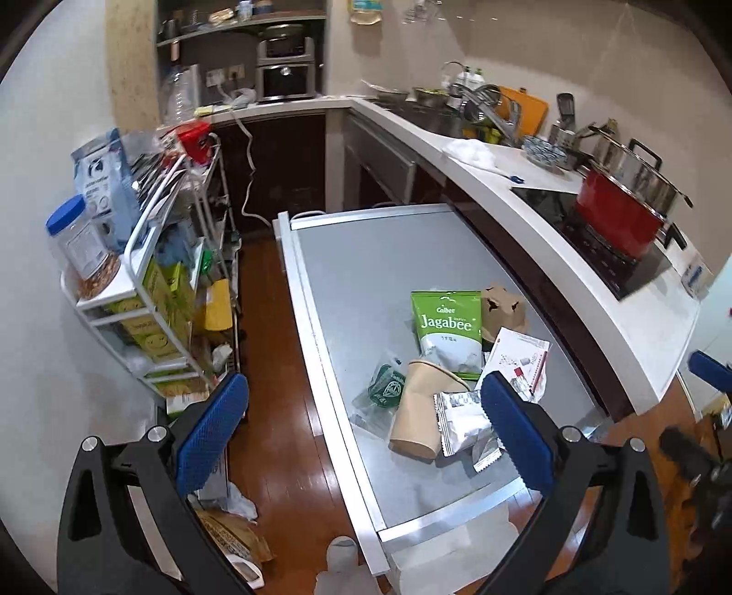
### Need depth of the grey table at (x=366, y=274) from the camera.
It's about 444 millimetres away.

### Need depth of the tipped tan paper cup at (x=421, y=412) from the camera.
It's about 258 millimetres away.

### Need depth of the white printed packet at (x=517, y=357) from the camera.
It's about 298 millimetres away.

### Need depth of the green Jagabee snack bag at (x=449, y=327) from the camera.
It's about 346 millimetres away.

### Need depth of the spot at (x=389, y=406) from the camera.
It's about 293 millimetres away.

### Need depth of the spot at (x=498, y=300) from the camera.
It's about 356 millimetres away.

